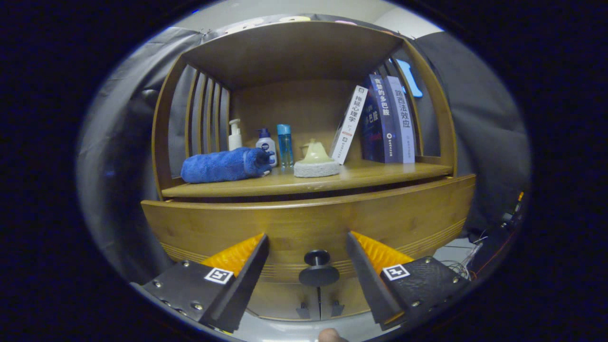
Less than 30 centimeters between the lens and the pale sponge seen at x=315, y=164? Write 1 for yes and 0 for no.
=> 1
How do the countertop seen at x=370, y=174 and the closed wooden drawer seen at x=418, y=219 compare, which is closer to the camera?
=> closed wooden drawer
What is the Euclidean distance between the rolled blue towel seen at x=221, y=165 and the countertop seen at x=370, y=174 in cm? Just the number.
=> 24.3
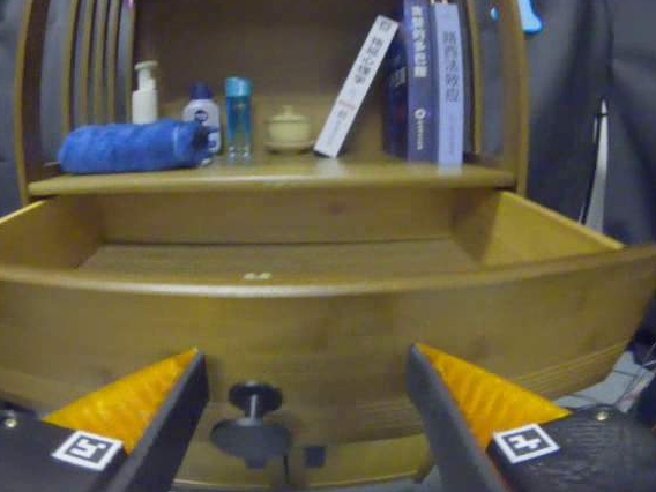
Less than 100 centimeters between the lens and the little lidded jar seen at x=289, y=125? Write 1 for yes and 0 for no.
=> 1
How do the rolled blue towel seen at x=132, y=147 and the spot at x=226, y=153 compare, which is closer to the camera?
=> rolled blue towel seen at x=132, y=147
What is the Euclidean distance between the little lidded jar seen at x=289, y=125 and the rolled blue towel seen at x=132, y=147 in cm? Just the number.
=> 26.7
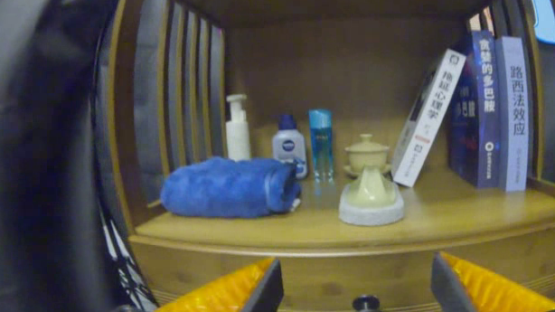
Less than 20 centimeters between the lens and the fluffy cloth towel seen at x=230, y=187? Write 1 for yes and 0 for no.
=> 0
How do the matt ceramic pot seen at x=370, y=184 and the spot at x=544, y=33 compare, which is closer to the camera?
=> matt ceramic pot seen at x=370, y=184
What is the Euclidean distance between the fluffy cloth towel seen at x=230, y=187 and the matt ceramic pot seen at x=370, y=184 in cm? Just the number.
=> 16.3
